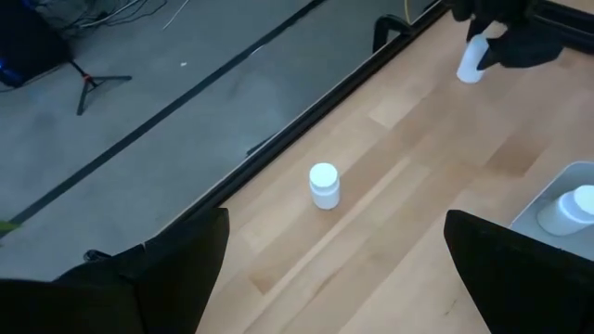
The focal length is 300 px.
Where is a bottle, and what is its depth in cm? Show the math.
Pixel: (325, 180)
Edge pixels: (310, 186), (339, 186)
Size in the image = 339 − 310 = 29 px
True size ≈ 3.8 cm
Distance from the camera = focal length × true size ÷ size in the image = 300 × 3.8 ÷ 29 = 39.3 cm
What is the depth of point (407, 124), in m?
0.497
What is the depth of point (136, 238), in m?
1.409
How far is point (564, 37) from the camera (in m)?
0.538
